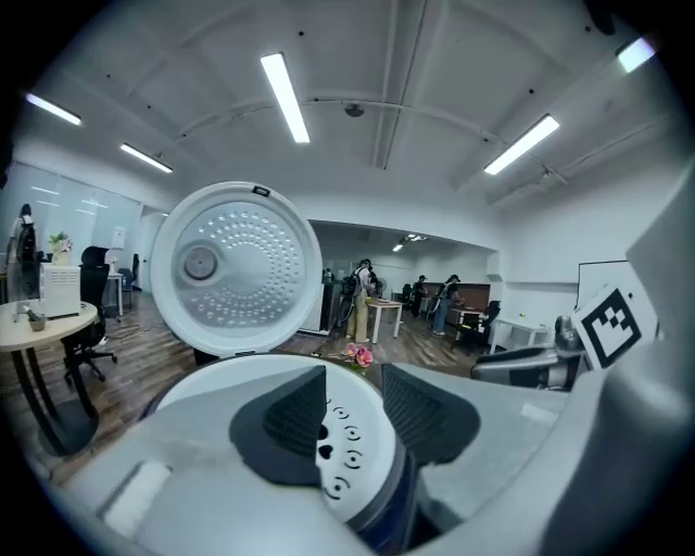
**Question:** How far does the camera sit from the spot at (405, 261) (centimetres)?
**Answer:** about 521.4 cm

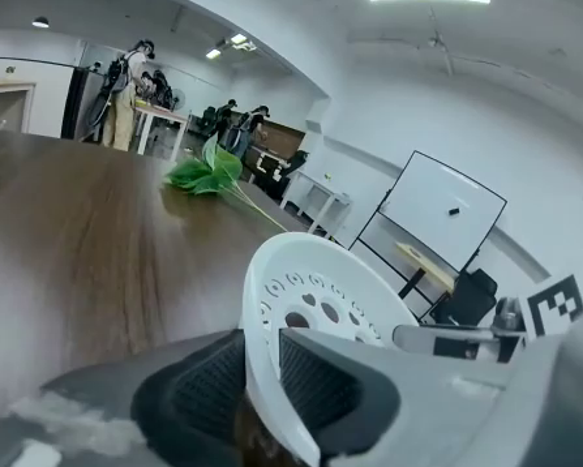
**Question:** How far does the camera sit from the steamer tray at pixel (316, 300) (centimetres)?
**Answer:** about 18.5 cm

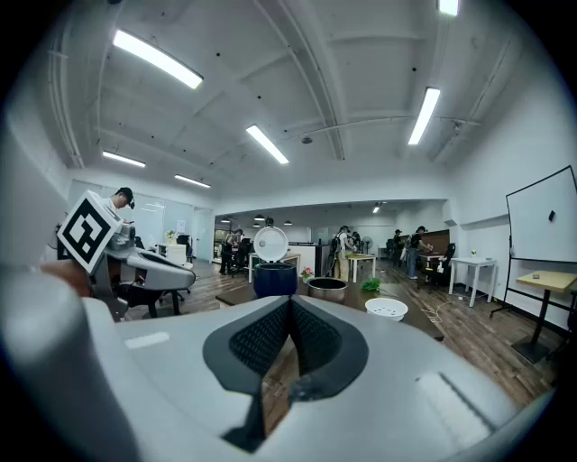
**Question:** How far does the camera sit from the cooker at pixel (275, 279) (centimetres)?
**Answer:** about 74.5 cm

